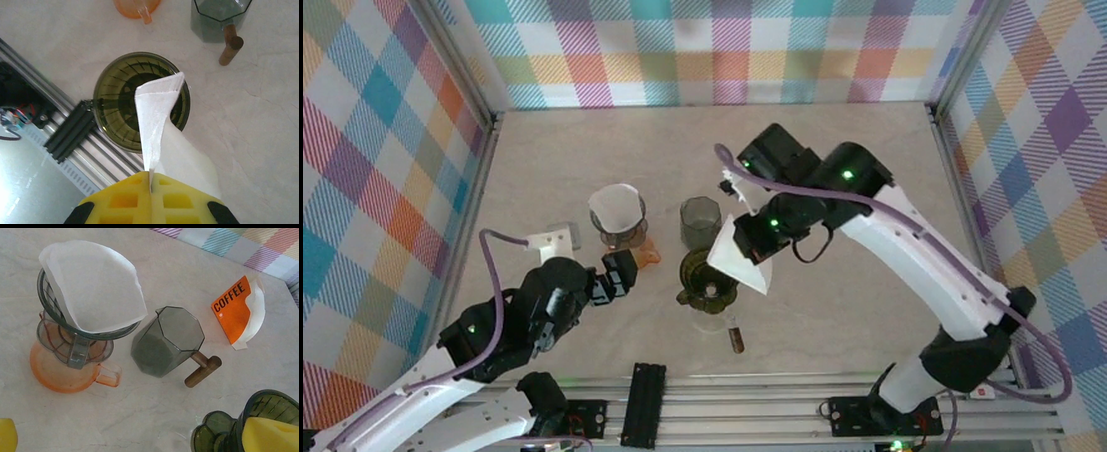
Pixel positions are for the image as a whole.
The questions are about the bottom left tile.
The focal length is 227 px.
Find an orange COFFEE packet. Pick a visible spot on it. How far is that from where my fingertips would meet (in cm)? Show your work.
Where the fingertips would meet: pixel (129, 430), depth: about 9.3 cm
Orange COFFEE packet: pixel (234, 309), depth: about 50.4 cm
Ahead = object depth - fingertip depth = 50.4 - 9.3 = 41.1 cm
Right of the fingertips: about 23.8 cm
Down from the fingertips: about -11.4 cm
Distance = sqrt(ahead^2 + right^2 + down^2) = sqrt(41.1^2 + 23.8^2 + (-11.4)^2) = 48.8 cm
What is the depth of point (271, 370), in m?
0.542
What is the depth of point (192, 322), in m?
0.361
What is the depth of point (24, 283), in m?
0.385
